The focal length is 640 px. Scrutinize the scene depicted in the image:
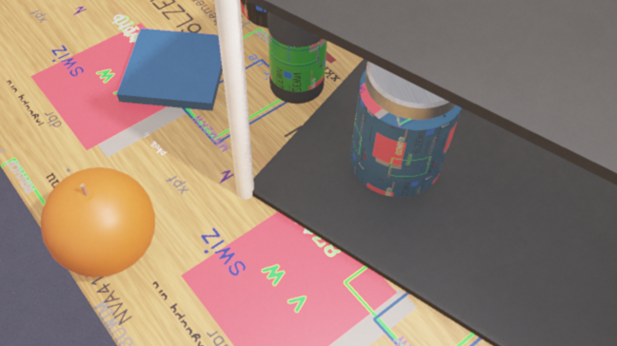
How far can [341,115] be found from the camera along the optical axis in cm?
52.7

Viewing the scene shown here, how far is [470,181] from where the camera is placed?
0.493 m

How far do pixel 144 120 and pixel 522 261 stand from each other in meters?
0.314

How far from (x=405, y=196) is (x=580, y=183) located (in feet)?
0.449

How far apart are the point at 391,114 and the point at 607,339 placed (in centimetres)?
20.4

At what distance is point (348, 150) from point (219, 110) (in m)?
0.116

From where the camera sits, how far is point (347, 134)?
1.692 feet

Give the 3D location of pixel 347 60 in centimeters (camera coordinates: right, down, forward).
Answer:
(3.4, -10.0, 57.2)

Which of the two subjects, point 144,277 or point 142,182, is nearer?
point 144,277

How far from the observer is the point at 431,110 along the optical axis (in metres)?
0.401

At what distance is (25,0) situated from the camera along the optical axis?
0.608 meters

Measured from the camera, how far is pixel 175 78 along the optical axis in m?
0.541

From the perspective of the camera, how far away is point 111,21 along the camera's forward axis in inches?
23.39

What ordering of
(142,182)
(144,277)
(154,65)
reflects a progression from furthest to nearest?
(154,65), (142,182), (144,277)

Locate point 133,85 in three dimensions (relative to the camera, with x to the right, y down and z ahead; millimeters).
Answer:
(-147, -74, 536)

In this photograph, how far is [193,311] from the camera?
0.432 metres

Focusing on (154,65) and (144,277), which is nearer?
(144,277)
